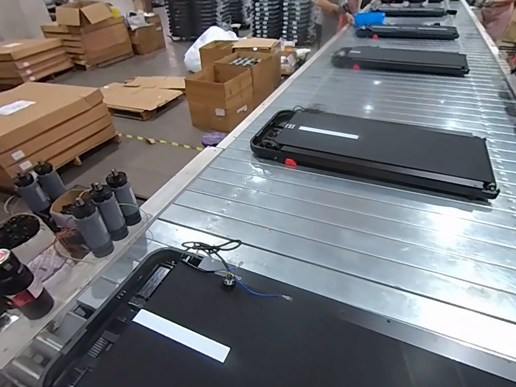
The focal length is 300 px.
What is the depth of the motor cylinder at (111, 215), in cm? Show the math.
Edges: (95, 182), (123, 238)
Actual size ≈ 22.1 cm
Apparent size = √((123 − 95)² + (238 − 182)²) = 63 px
Depth = focal length × actual size / apparent size = 300 × 22.1 / 63 = 105.2 cm
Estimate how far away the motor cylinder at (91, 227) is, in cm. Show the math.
Edges: (77, 197), (105, 256)
Actual size ≈ 22.1 cm
Apparent size = √((105 − 77)² + (256 − 197)²) = 65 px
Depth = focal length × actual size / apparent size = 300 × 22.1 / 65 = 102.0 cm
